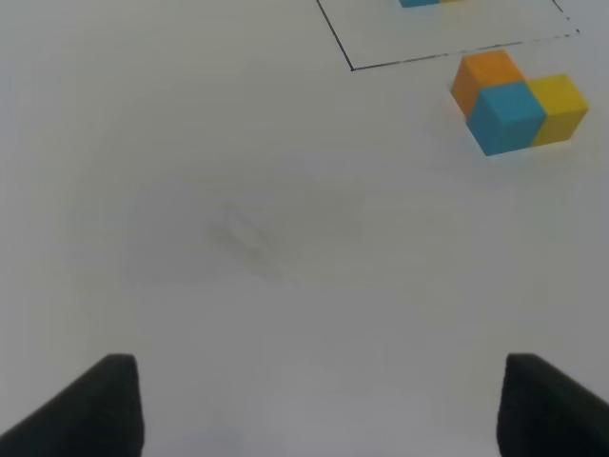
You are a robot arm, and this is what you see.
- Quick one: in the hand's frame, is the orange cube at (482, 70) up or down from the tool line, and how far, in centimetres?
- 1.1 cm up
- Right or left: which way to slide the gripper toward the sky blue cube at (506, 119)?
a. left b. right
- b
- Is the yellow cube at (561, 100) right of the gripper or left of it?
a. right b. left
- a
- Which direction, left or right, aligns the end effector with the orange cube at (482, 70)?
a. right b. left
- a
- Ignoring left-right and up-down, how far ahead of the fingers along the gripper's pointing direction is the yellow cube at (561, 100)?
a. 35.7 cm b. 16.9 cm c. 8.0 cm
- a
